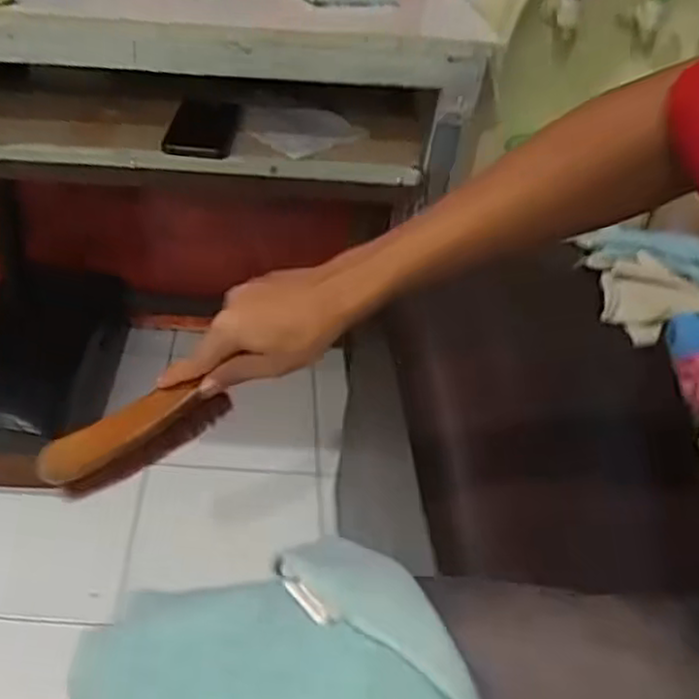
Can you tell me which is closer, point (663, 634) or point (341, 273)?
point (663, 634)

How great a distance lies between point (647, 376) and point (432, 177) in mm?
347

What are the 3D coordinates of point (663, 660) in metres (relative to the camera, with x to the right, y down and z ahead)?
(0.137, 0.138, 0.346)

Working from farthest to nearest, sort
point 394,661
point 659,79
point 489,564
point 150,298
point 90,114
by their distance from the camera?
point 150,298 → point 90,114 → point 489,564 → point 659,79 → point 394,661

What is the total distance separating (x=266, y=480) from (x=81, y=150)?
0.660m

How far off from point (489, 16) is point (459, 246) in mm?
708

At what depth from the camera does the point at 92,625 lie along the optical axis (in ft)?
3.214

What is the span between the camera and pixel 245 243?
1.453 meters

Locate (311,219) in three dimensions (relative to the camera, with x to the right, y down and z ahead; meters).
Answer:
(-0.083, -0.269, 1.422)

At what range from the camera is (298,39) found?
2.365 ft

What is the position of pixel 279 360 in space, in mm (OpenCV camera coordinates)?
(-49, 6, 474)

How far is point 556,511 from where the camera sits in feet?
1.774

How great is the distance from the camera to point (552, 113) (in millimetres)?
1078

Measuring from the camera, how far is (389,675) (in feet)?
1.159

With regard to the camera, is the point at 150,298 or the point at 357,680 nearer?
the point at 357,680

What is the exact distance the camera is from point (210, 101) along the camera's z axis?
3.031 feet

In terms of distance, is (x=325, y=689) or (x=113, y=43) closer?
(x=325, y=689)

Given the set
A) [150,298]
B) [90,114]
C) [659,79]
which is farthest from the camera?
[150,298]

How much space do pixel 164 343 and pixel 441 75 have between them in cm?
90.7

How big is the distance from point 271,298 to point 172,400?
11.4 cm

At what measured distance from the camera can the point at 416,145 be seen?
3.001 feet

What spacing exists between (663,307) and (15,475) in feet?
3.267

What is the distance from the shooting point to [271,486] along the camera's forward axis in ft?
3.993
